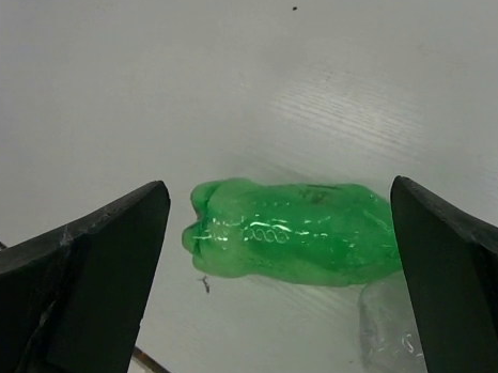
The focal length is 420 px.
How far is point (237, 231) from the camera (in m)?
0.244
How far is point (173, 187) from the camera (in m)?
0.331
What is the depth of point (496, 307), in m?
0.071
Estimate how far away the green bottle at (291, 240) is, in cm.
24.7
